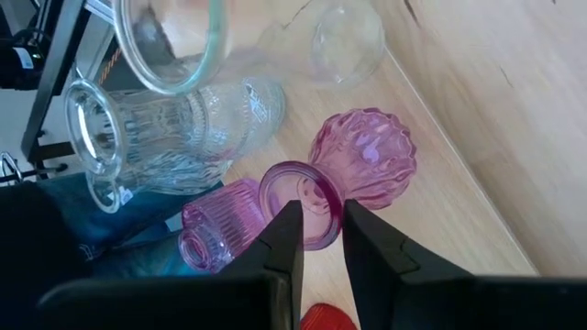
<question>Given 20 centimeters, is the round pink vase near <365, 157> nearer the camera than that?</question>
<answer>yes</answer>
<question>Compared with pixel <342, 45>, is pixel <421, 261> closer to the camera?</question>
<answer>yes</answer>
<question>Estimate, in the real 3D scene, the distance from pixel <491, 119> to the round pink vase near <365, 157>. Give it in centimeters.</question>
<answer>13.5</answer>
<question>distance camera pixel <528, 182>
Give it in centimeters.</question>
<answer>20.5</answer>
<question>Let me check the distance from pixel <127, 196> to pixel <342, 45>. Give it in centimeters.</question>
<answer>17.8</answer>
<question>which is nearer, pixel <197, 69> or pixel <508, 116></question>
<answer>pixel <197, 69></answer>
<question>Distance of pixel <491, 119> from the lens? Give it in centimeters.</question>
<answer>20.7</answer>
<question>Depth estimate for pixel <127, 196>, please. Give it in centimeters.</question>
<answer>20.2</answer>
